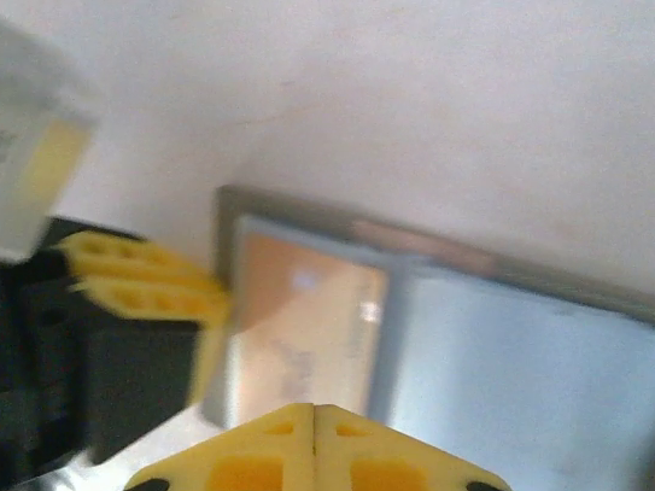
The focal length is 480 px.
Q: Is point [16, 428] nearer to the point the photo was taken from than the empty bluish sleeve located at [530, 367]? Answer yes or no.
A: Yes
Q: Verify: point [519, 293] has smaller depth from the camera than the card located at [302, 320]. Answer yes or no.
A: Yes
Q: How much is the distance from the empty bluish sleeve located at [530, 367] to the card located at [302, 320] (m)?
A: 0.075
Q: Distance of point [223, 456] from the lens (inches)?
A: 2.7
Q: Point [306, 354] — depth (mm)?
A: 170
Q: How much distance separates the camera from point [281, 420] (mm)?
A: 81
